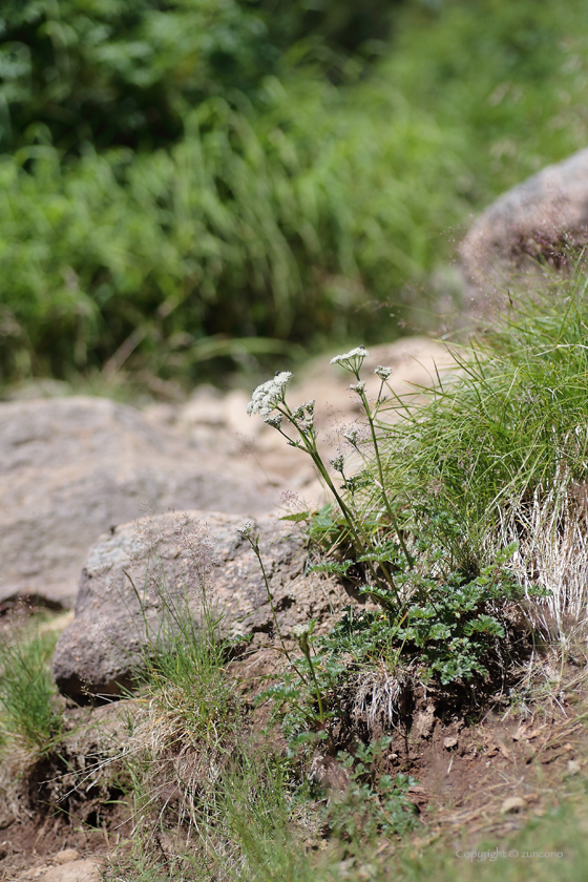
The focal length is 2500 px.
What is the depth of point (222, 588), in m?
2.34
